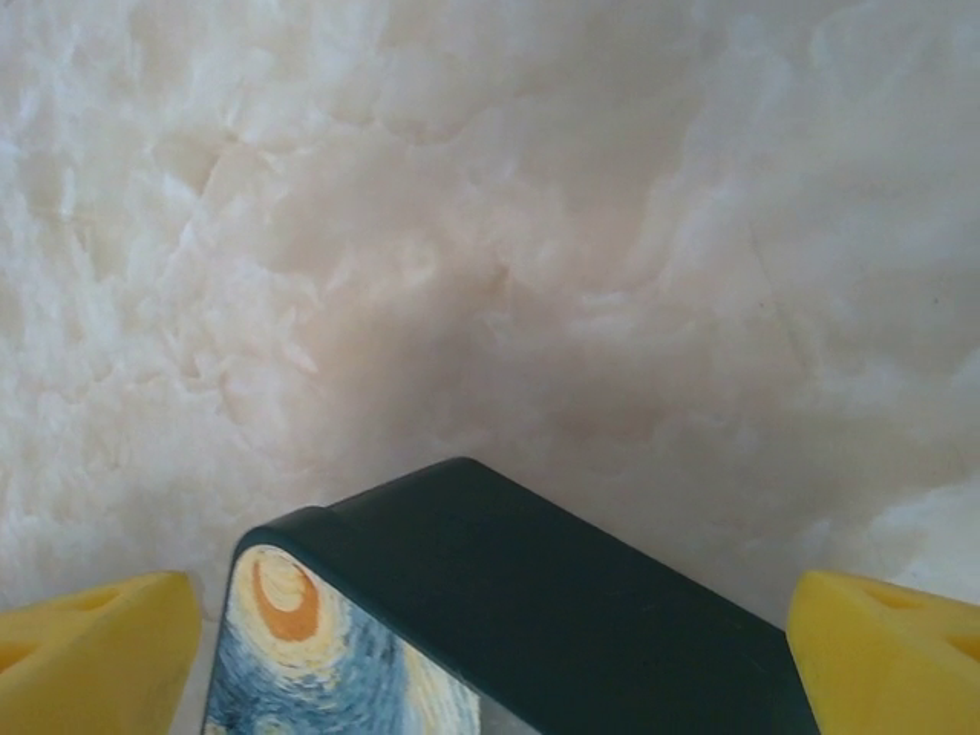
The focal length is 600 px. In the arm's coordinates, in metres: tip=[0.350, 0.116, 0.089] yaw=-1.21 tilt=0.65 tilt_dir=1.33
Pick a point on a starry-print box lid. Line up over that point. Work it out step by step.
Starry-print box lid: at (420, 604)
Going straight down, the gripper lands at: (650, 481)
Offset right in the picture ≈ -0.023 m
Offset up in the picture ≈ -0.010 m
Picture right, in the arm's axes = (cos(yaw), sin(yaw)) = (cos(-1.21), sin(-1.21)) = (0.353, -0.936)
Picture up, in the arm's axes = (-sin(yaw), cos(yaw)) = (0.936, 0.353)
Move = offset right × picture right + offset up × picture up = -0.023 × (0.353, -0.936) + (-0.010) × (0.936, 0.353) = (-0.017, 0.018) m
Goal = tip + move = (0.350, 0.116) + (-0.017, 0.018) = (0.333, 0.134) m
Length of the move = √((-0.017)² + 0.018²) = 0.025 m
Lined up already (within 0.02 m)? 0.025 ≥ 0.02, so no
